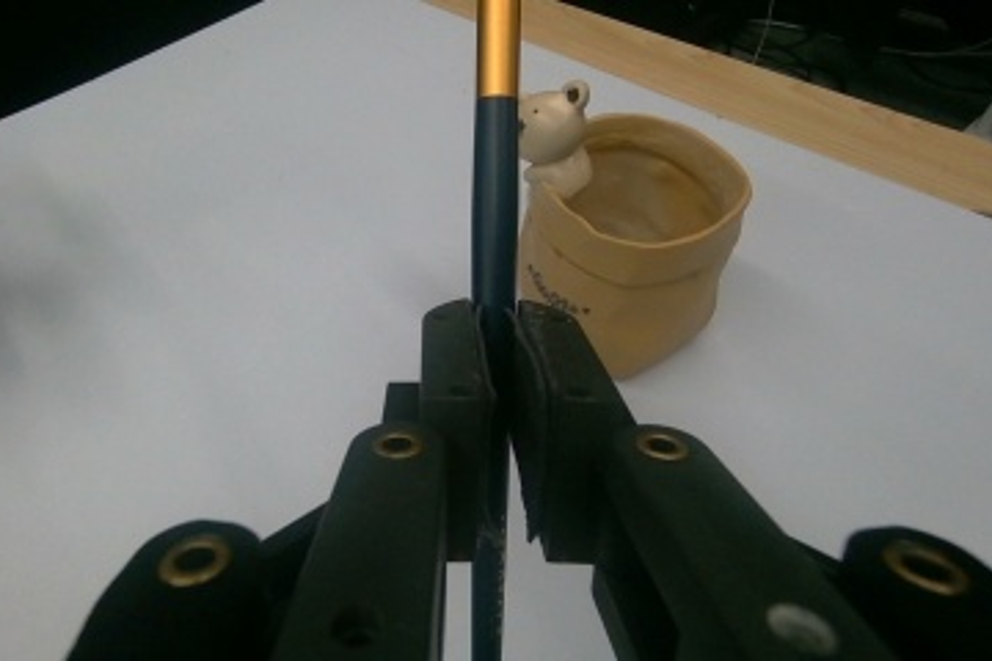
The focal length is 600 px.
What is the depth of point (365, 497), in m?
0.065
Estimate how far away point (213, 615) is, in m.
0.054
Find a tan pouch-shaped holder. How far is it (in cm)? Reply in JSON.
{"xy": [635, 257], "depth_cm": 19.3}
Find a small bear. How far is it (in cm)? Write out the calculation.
Location: (552, 111)
Edge pixels: (552, 92), (556, 192)
Size in pixels = sqrt((556 - 552)^2 + (192 - 92)^2) = 100 px
True size ≈ 3.3 cm
Distance from the camera = focal length * true size / size in pixels = 600 * 3.3 / 100 = 19.8 cm
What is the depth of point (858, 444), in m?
0.220
